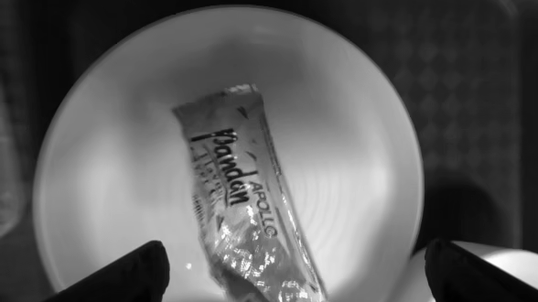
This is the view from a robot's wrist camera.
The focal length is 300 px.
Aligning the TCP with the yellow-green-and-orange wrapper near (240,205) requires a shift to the left.
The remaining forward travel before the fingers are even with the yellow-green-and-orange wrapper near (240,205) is 6 cm.
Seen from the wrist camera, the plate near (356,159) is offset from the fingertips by 4 cm right.
